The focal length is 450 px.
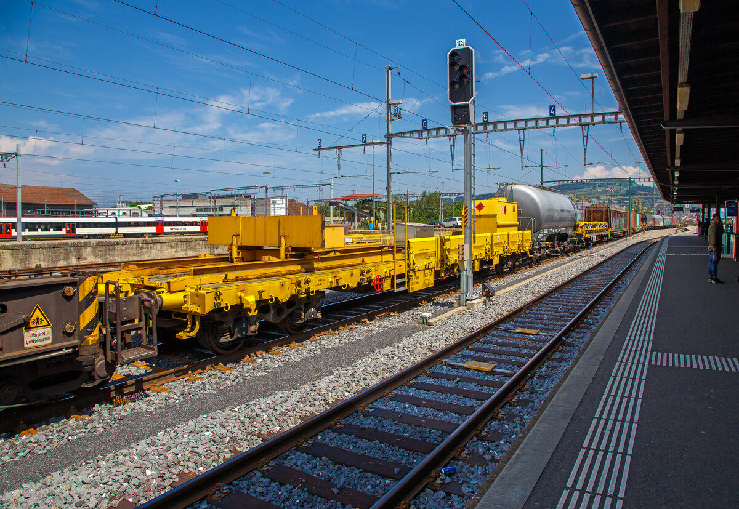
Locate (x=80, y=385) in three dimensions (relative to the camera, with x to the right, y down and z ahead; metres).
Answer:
(-2.96, 1.35, 4.58)

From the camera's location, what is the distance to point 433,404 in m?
4.94

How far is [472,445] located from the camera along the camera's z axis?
4086mm

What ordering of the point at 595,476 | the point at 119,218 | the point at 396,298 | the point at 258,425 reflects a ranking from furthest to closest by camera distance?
the point at 119,218
the point at 396,298
the point at 258,425
the point at 595,476

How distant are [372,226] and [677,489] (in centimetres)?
3206

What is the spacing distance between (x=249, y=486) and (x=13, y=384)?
8.13 ft

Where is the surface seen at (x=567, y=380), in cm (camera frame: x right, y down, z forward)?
(238, 151, 537)

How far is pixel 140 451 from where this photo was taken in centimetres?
396

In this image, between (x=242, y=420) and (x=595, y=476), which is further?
(x=242, y=420)

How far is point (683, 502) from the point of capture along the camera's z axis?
3.03 m

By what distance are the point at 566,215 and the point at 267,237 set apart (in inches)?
789

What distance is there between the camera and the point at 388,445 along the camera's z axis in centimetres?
409

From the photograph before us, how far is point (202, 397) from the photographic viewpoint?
5.17 metres

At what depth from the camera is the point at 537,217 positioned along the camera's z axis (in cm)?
1977

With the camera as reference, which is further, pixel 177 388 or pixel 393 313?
pixel 393 313

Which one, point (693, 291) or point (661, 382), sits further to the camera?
point (693, 291)

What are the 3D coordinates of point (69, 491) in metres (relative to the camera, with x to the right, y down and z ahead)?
(-2.28, 1.80, 3.39)

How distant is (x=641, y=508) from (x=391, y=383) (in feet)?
9.51

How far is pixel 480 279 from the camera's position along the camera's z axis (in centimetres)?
1496

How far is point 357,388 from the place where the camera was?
544 centimetres

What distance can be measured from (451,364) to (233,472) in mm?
3509

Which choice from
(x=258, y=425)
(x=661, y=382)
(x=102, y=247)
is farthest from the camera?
(x=102, y=247)

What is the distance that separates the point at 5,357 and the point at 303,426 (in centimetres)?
259
